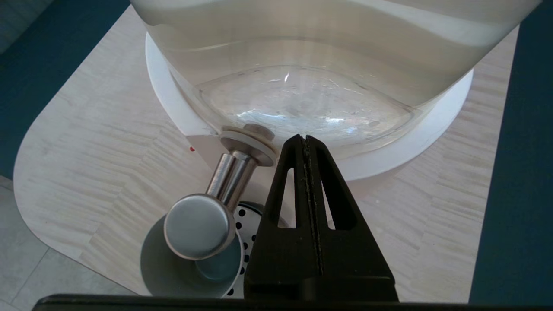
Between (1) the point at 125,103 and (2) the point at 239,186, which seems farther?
(1) the point at 125,103

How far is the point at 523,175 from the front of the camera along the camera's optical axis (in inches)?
13.45

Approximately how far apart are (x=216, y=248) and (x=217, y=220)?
0.01 meters

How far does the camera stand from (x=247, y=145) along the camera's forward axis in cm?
13.3

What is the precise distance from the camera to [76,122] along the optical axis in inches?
17.02

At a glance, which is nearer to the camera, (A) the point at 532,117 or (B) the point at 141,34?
(A) the point at 532,117

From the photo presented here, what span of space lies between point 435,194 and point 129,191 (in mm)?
402

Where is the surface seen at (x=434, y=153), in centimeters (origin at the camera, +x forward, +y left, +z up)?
(36.0, -20.9, 0.4)

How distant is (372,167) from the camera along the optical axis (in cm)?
14.1

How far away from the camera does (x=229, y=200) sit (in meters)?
0.12

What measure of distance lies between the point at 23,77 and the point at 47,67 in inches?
2.58

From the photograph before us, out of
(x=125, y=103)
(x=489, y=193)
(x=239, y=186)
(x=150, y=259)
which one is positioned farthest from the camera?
(x=125, y=103)

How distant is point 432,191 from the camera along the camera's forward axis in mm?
343

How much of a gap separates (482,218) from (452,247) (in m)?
0.05

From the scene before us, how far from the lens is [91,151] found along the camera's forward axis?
1.349 feet

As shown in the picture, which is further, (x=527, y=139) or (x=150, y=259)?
(x=527, y=139)

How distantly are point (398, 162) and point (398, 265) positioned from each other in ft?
0.75

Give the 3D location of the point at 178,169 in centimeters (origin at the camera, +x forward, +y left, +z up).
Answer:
(38.8, 13.4, -1.7)

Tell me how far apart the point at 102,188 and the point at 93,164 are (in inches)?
1.70

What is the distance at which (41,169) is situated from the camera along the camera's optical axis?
0.41m

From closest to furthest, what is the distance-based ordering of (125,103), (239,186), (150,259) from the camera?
1. (239,186)
2. (150,259)
3. (125,103)

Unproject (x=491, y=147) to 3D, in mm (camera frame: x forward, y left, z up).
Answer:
(355, -282, 11)

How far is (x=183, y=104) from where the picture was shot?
157 mm
